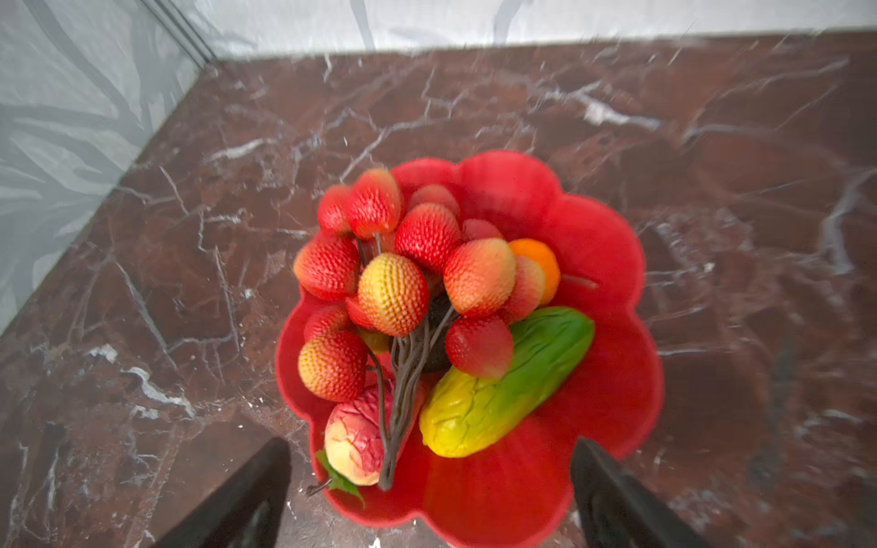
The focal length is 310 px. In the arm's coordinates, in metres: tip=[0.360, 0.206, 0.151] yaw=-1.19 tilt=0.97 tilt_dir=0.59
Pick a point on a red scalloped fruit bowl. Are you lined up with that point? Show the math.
Red scalloped fruit bowl: pixel (494, 497)
Where the gripper would land if it went straight down: (471, 447)
Error right in the picture ≈ 0.011 m
Error up in the picture ≈ -0.025 m
Picture right, in the arm's axes = (cos(yaw), sin(yaw)) = (cos(-1.19), sin(-1.19)) = (0.372, -0.928)
Picture up, in the arm's axes = (-sin(yaw), cos(yaw)) = (0.928, 0.372)
Move = error right × picture right + error up × picture up = 0.011 × (0.372, -0.928) + (-0.025) × (0.928, 0.372) = (-0.019, -0.020) m
Target = tip + move = (0.360, 0.206) + (-0.019, -0.020) = (0.341, 0.186) m
Distance to move = √((-0.019)² + (-0.020)²) = 0.028 m
Lined up (within 0.02 m)? 0.028 ≥ 0.02, so no
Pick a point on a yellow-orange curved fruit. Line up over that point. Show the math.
Yellow-orange curved fruit: pixel (394, 292)
Where the gripper would land if it went straight down: (471, 447)
Error right in the picture ≈ -0.022 m
Error up in the picture ≈ 0.063 m
Picture right, in the arm's axes = (cos(yaw), sin(yaw)) = (cos(-1.19), sin(-1.19)) = (0.372, -0.928)
Picture up, in the arm's axes = (-sin(yaw), cos(yaw)) = (0.928, 0.372)
Move = error right × picture right + error up × picture up = -0.022 × (0.372, -0.928) + 0.063 × (0.928, 0.372) = (0.050, 0.044) m
Target = tip + move = (0.360, 0.206) + (0.050, 0.044) = (0.410, 0.250) m
Distance to move = √(0.050² + 0.044²) = 0.067 m
Lined up already (within 0.02 m)? 0.067 ≥ 0.02, so no
